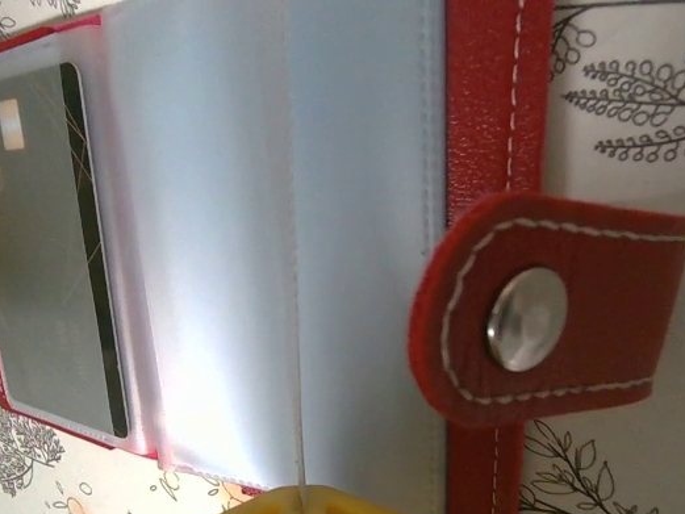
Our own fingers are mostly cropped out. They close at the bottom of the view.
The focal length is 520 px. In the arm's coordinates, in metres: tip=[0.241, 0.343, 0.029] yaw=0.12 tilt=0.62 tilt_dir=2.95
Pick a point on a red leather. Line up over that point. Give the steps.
Red leather: pixel (617, 259)
Going straight down, the gripper lands at: (335, 479)
Error right in the image ~ 0.044 m
Error up in the image ~ 0.050 m
Image right, in the arm's axes = (cos(yaw), sin(yaw)) = (cos(0.12), sin(0.12)) = (0.993, 0.120)
Image up, in the arm's axes = (-sin(yaw), cos(yaw)) = (-0.120, 0.993)
Move = error right * image right + error up * image up = 0.044 * (0.993, 0.120) + 0.050 * (-0.120, 0.993) = (0.038, 0.055) m
New position = tip + move = (0.241, 0.343) + (0.038, 0.055) = (0.279, 0.398) m
Length of the move = sqrt(0.038**2 + 0.055**2) = 0.067 m
Lined up before moving (within 0.02 m)? 0.067 >= 0.02, so no
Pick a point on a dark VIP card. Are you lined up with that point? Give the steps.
Dark VIP card: pixel (19, 125)
Going straight down, the gripper lands at: (335, 479)
Error right in the image ~ -0.078 m
Error up in the image ~ 0.072 m
Image right, in the arm's axes = (cos(yaw), sin(yaw)) = (cos(0.12), sin(0.12)) = (0.993, 0.120)
Image up, in the arm's axes = (-sin(yaw), cos(yaw)) = (-0.120, 0.993)
Move = error right * image right + error up * image up = -0.078 * (0.993, 0.120) + 0.072 * (-0.120, 0.993) = (-0.086, 0.062) m
New position = tip + move = (0.241, 0.343) + (-0.086, 0.062) = (0.155, 0.405) m
Length of the move = sqrt((-0.086)**2 + 0.062**2) = 0.106 m
Lined up (within 0.02 m)? 0.106 >= 0.02, so no
